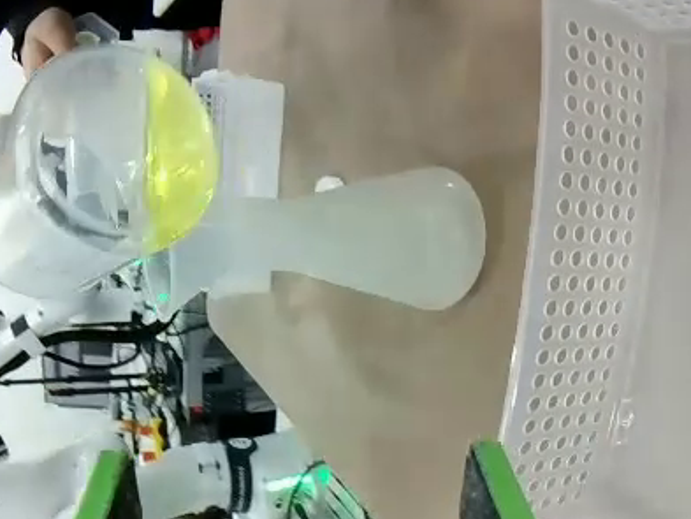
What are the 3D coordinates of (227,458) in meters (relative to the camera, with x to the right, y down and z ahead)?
(-0.185, 0.317, 0.966)

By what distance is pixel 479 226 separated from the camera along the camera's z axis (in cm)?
42.7

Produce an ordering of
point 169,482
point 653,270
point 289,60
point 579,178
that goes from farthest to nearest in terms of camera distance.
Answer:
point 169,482 > point 289,60 > point 653,270 > point 579,178

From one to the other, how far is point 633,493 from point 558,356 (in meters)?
0.10

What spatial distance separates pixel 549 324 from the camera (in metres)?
0.29

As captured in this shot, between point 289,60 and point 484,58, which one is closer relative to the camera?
point 484,58

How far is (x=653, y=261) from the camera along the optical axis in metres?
0.31

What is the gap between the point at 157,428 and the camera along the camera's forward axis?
6.859ft

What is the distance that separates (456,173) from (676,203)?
18.4 centimetres

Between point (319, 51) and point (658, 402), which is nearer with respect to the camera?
point (658, 402)

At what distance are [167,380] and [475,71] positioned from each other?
6.438 feet

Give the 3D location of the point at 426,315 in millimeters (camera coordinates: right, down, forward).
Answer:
(65, 44, 503)

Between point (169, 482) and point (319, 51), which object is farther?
point (169, 482)

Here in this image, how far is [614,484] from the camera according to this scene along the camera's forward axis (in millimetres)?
324

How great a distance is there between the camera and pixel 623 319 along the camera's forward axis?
1.029 ft

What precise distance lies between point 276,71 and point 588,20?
57.8cm

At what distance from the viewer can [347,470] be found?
62.2cm

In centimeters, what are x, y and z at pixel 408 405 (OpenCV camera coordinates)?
(5.5, 12.2, 52.3)

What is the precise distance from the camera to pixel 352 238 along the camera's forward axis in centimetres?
40.4

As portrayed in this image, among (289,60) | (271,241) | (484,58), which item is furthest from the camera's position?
(289,60)

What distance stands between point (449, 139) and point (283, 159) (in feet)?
1.11

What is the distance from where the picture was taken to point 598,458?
0.33m

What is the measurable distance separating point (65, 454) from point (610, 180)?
908 millimetres
